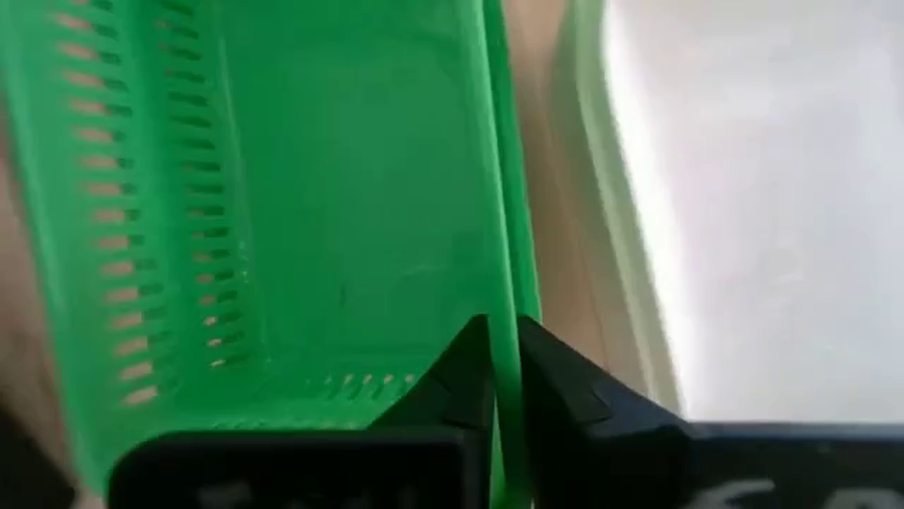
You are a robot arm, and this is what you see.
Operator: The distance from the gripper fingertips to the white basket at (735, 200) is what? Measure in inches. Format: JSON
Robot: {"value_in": 5.6}
